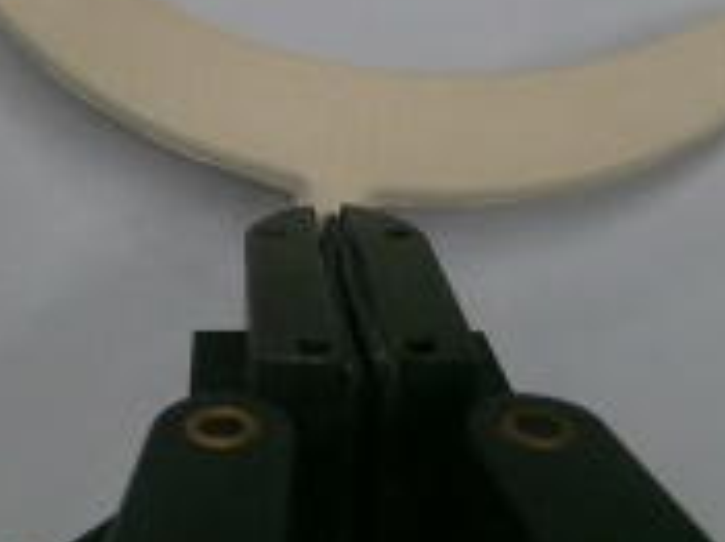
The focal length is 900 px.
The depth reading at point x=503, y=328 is 12.0 centimeters.
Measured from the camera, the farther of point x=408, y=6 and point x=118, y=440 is point x=408, y=6.
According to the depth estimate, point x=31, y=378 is 11.1 centimeters from the camera.
